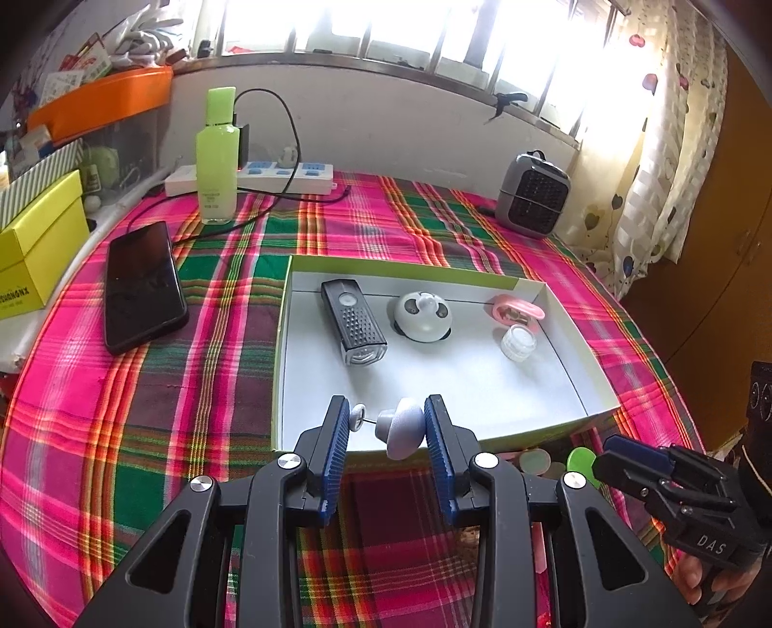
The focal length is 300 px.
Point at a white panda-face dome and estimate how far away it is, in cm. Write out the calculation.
Location: (422, 319)
Opposite edges: (393, 317), (452, 317)
Size in the image = 452 − 393 = 59 px
Physical size ≈ 4.5 cm
Depth = focal length × physical size / size in the image = 300 × 4.5 / 59 = 22.9 cm
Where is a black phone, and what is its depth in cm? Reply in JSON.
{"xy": [142, 285], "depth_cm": 18.3}
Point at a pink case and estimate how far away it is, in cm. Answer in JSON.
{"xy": [516, 309], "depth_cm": 24.3}
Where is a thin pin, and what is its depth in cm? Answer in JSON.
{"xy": [398, 428], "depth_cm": 10.7}
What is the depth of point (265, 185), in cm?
34.2
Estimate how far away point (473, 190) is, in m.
0.619
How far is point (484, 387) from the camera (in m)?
0.204
